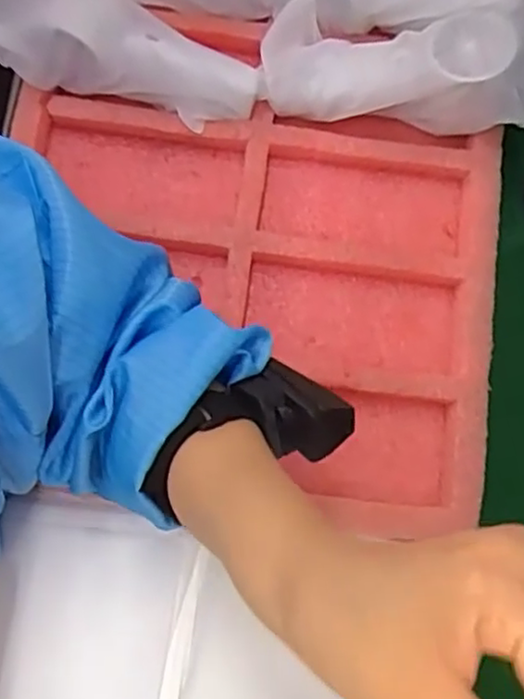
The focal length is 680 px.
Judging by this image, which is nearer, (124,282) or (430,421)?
(124,282)

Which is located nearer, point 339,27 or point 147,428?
point 147,428

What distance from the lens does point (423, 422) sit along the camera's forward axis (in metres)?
0.442

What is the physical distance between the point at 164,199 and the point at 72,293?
0.188 metres

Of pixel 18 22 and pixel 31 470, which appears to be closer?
pixel 31 470

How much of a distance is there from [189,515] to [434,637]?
138mm

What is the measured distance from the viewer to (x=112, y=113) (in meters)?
0.481

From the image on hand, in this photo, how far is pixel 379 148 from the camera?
493 millimetres

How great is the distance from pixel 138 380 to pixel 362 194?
255 mm

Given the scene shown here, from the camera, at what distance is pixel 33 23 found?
0.444 m

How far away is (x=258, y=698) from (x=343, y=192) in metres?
0.335

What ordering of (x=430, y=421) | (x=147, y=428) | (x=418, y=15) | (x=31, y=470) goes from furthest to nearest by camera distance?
(x=418, y=15), (x=430, y=421), (x=31, y=470), (x=147, y=428)

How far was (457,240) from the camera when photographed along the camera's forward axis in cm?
48.5

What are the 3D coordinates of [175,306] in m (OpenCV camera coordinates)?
(-0.044, -0.021, 0.341)

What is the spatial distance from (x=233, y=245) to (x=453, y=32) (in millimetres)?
204

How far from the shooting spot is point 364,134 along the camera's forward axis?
498 millimetres

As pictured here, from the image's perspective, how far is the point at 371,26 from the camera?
0.514 m

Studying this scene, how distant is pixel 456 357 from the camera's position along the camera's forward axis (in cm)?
45.2

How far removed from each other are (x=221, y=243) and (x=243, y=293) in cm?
3.6

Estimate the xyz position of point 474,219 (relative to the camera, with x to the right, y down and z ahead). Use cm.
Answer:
(14.6, -8.9, 48.5)

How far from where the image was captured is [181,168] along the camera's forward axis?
49.1 cm

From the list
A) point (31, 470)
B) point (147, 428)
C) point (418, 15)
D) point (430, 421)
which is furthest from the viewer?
point (418, 15)

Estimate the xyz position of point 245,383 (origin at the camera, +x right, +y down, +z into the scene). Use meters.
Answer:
(-0.009, 0.018, 0.347)
